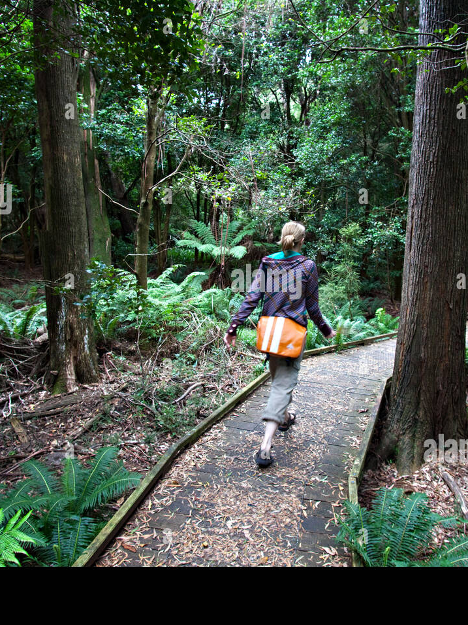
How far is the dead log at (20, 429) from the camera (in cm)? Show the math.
Opposite edges: (12, 416), (27, 444)
Real span ≈ 40.4 cm
Span in pixels = √((27 - 12)² + (444 - 416)²) = 32 px
Focal length ≈ 390 px
Depth = focal length × real span / span in pixels = 390 × 40.4 / 32 = 492.4 cm
